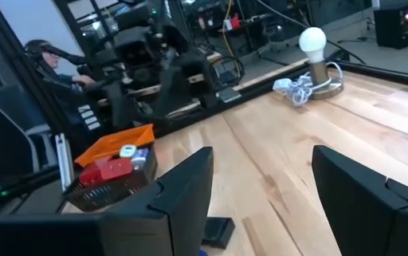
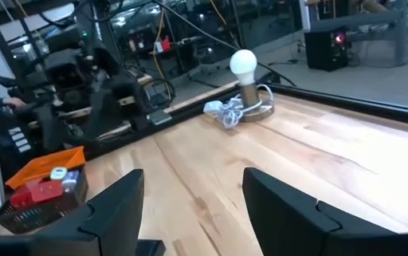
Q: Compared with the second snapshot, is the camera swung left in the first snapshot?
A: yes
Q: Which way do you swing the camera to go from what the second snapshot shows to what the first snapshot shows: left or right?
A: left
